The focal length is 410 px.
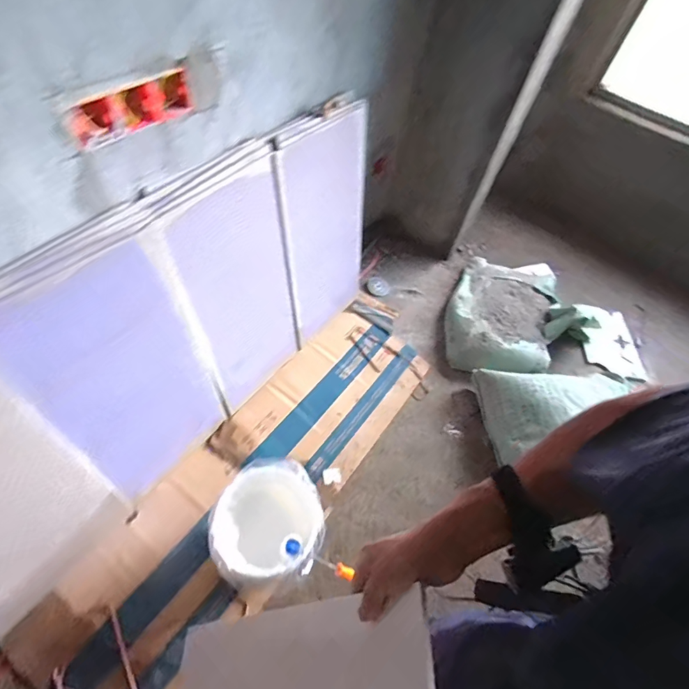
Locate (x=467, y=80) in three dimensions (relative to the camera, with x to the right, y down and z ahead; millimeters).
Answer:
(486, -1042, 1627)

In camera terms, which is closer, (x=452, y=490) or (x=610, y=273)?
(x=452, y=490)

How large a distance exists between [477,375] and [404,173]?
0.947m

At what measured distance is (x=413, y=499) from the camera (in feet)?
4.625

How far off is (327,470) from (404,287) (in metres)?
0.930

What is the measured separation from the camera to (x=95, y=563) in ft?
3.949

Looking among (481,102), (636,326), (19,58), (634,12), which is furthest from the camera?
(636,326)

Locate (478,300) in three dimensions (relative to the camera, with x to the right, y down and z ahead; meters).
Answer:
(0.592, -0.192, 1.818)

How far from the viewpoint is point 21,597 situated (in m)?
1.102

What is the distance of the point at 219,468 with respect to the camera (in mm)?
1399

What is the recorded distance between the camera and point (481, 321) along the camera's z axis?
1.773 m

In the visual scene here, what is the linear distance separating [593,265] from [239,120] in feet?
5.723

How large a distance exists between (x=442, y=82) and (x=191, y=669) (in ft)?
7.232

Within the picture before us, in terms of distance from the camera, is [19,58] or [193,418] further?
[193,418]

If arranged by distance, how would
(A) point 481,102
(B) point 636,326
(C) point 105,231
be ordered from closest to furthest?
(C) point 105,231
(A) point 481,102
(B) point 636,326

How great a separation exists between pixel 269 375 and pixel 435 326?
77.8 cm

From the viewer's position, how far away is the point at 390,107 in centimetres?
166.7

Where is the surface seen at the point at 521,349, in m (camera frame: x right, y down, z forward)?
(0.700, 0.021, 1.625)

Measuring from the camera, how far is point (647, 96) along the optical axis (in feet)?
5.087

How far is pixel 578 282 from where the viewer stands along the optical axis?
193.5 cm

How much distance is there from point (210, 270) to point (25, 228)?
1.996ft

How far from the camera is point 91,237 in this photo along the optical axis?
0.851 m
